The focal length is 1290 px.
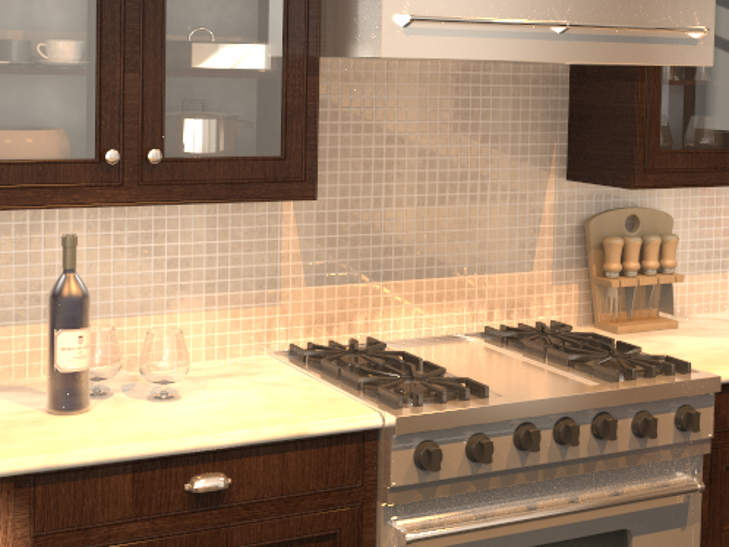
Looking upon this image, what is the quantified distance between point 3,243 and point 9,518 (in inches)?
29.8

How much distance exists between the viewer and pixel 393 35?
8.91 feet

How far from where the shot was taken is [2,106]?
267cm

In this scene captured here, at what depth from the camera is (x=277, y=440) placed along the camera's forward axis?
2.71 metres

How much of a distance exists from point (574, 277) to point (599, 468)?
0.83 m

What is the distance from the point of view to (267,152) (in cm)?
296

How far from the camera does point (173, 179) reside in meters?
2.85

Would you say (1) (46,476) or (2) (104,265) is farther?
(2) (104,265)

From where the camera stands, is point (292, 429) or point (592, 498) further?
point (592, 498)

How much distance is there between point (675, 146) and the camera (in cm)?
350

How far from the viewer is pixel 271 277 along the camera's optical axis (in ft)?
10.9

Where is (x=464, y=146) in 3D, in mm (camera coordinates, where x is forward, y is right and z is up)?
(3536, 276, 348)

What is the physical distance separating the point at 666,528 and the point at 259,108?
4.70 ft

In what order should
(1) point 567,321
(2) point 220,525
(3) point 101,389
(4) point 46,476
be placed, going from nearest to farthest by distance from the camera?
(4) point 46,476, (2) point 220,525, (3) point 101,389, (1) point 567,321

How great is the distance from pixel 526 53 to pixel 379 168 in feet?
2.21

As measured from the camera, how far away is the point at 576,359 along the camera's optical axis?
327 centimetres

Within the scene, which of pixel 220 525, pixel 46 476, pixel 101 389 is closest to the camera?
pixel 46 476

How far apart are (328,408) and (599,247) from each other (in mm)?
1207

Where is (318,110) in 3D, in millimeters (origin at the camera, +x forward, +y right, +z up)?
(2990, -107, 380)

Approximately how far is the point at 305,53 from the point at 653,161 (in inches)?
42.2

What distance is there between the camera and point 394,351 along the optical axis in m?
3.27

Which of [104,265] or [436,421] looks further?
[104,265]

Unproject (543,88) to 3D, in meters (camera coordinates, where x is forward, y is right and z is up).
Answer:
(3.63, 0.51, 0.52)
